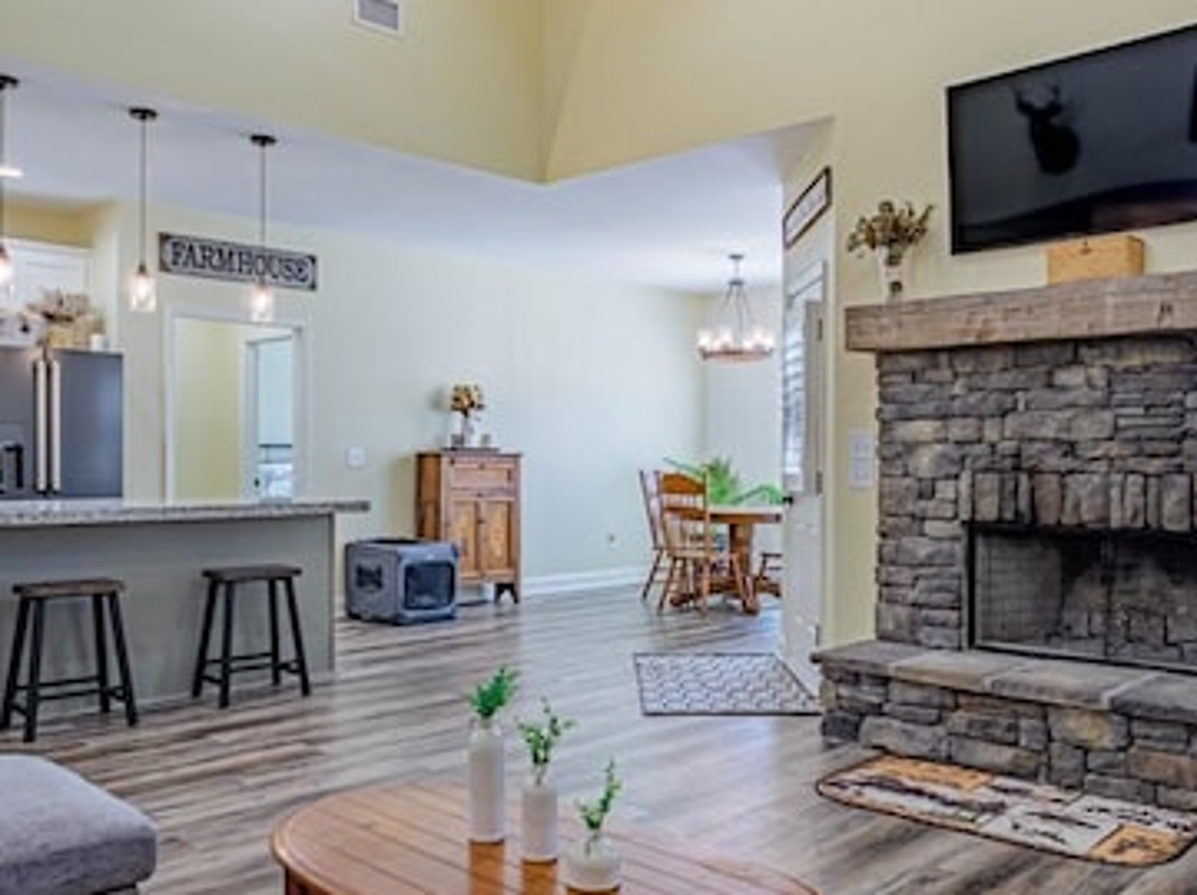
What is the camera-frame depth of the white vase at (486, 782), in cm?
234.4
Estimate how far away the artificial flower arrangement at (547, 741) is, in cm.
217.5
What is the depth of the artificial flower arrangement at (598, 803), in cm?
210.7
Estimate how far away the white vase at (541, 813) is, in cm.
224.8
